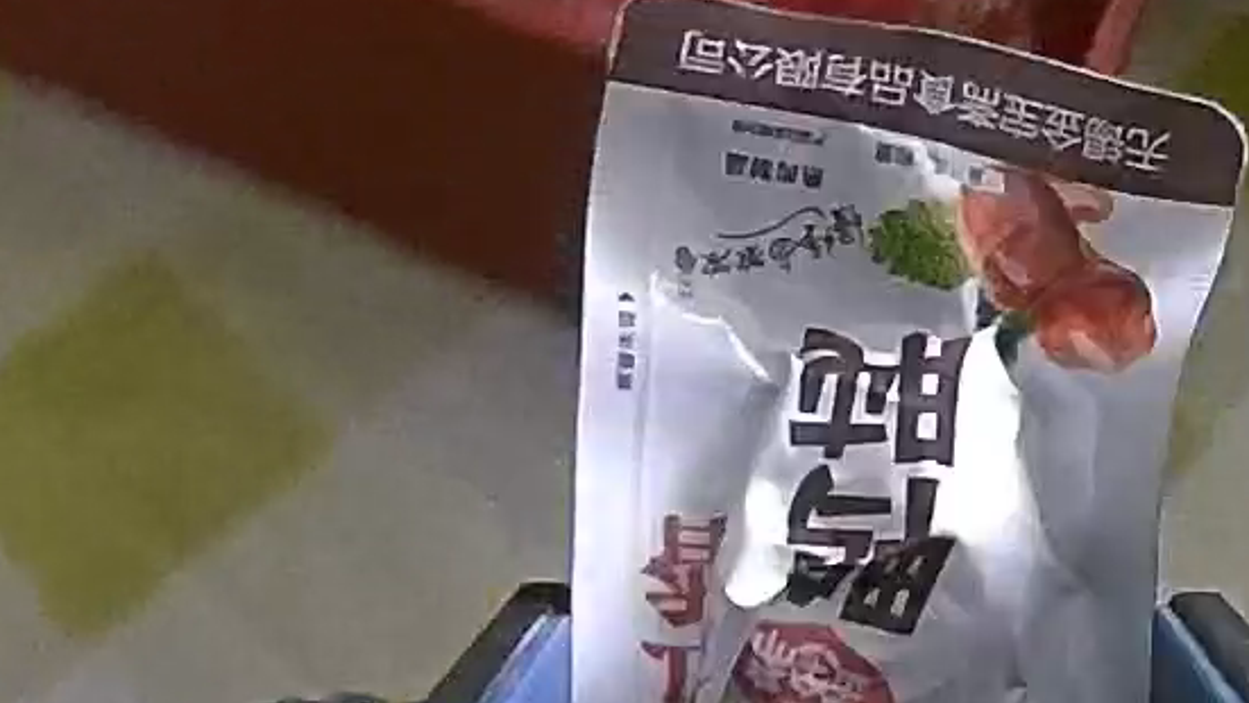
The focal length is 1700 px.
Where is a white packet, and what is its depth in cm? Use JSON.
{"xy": [889, 282], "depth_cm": 12.8}
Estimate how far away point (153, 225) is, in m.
0.298
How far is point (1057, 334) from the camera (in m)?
0.127
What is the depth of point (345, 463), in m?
0.274
